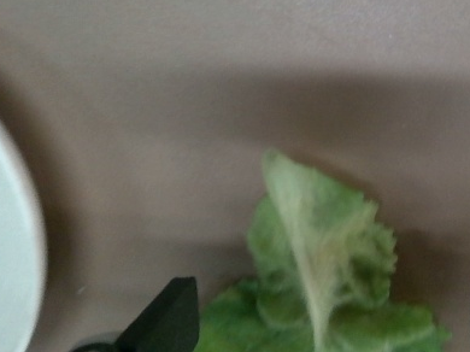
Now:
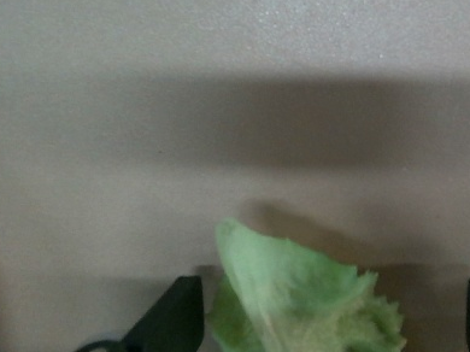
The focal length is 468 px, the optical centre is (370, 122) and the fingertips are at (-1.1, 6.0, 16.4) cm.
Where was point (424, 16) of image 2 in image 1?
[426, 7]
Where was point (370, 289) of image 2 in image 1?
[372, 216]
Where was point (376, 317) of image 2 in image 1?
[376, 238]
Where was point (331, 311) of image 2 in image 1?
[342, 227]
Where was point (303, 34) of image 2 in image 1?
[330, 15]
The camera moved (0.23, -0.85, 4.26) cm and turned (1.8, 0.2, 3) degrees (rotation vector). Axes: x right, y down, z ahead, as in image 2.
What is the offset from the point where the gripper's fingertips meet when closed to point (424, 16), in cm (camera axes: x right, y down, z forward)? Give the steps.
Match in image 1: (426, 7)
Lens distortion: small
Corrected for the turn = (426, 7) rotated by (-1.8, -0.2, -3) degrees = (418, 20)
Disparity in x = 418 - 424 = -6 px, too small to triangulate
Estimated depth ≈ 14.6 cm
Right of the camera = (x - centre x) · depth / focal length = (424 - 370) · 14.6 / 468 = 1.7 cm
Down from the camera = (y - centre y) · depth / focal length = (16 - 122) · 14.6 / 468 = -3.3 cm
Offset = (right, down, depth) - fingertips = (1.7, -3.3, 14.6) - (-1.1, 6.0, 16.4) = (2.8, -9.3, -1.8) cm
Between the fingers? no
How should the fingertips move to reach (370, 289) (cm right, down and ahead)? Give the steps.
Match in image 1: (372, 216)
Lens distortion: small
Corrected for the turn = (372, 216) rotated by (-1.8, -0.2, -3) degrees = (376, 231)
Disparity in y = 231 - 289 = -58 px
Pixels from centre = 231 - 122 = 109 px
Depth = (focal length · move down - pixels from centre · move ahead) / disparity = (468 · (-0.85) - 109 · 4.26) / (-58) = (-397.8 - 464.34) / (-58) = -862.14 / (-58) = 14.9 cm
Right of the camera = (x - centre x) · depth / focal length = (370 - 370) · 14.9 / 468 = 0.0 cm
Down from the camera = (y - centre y) · depth / focal length = (289 - 122) · 14.9 / 468 = 5.3 cm
Offset = (right, down, depth) - fingertips = (0.0, 5.3, 14.9) - (-1.1, 6.0, 16.4) = (1.1, -0.7, -1.5) cm
Between the fingers? yes
